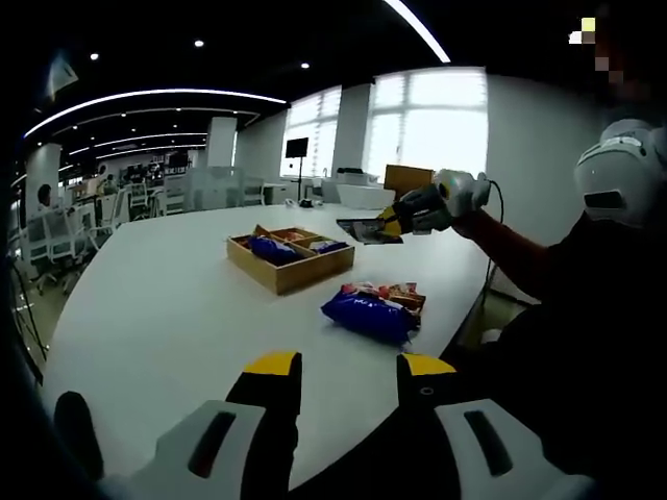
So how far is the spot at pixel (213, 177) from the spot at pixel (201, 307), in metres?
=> 1.28
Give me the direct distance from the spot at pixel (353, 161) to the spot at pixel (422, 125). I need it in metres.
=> 1.18
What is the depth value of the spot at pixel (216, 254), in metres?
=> 0.45
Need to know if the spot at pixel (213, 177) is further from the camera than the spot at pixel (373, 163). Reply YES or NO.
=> NO
